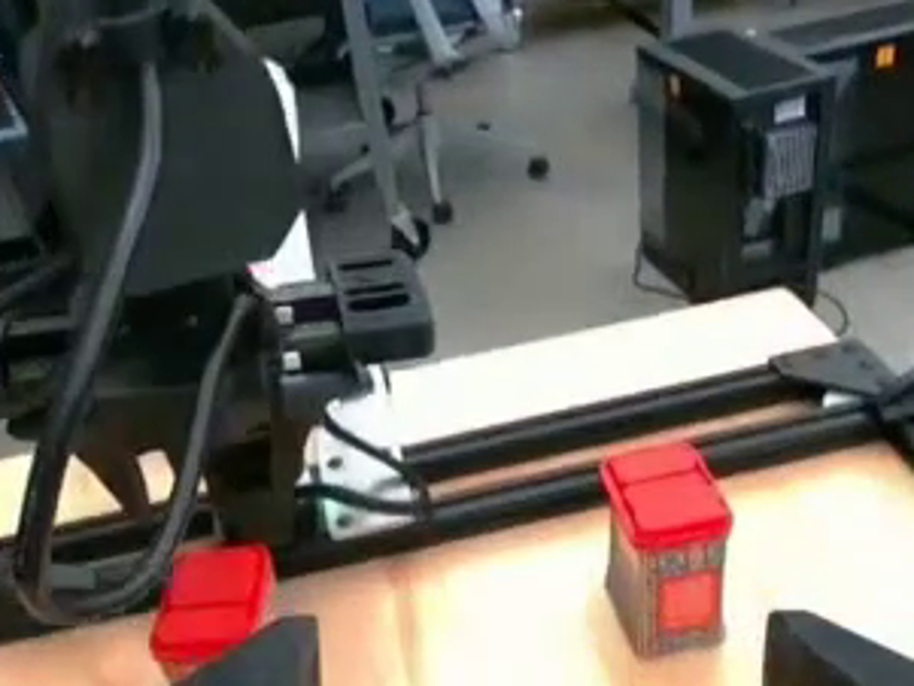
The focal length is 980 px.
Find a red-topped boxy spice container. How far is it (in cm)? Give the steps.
Pixel: (666, 499)
Opposite edges: (663, 447), (674, 647)
Apparent span = sqrt((674 - 663)^2 + (647 - 447)^2) = 200 px
Physical span: about 9.5 cm
Depth = focal length * physical span / apparent span = 980 * 9.5 / 200 = 46.5 cm
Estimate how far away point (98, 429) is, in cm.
33.5
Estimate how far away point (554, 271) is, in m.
2.503
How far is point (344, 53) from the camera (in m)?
2.888
